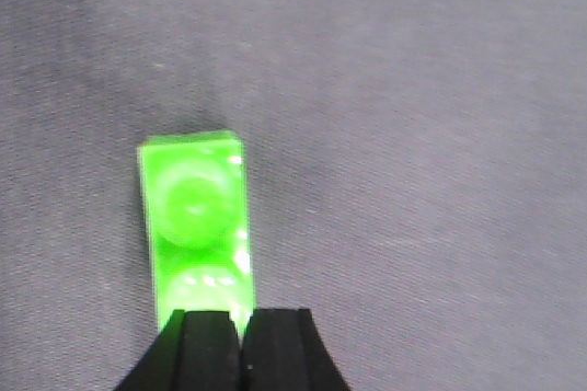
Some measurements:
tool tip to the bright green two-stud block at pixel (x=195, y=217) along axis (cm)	5
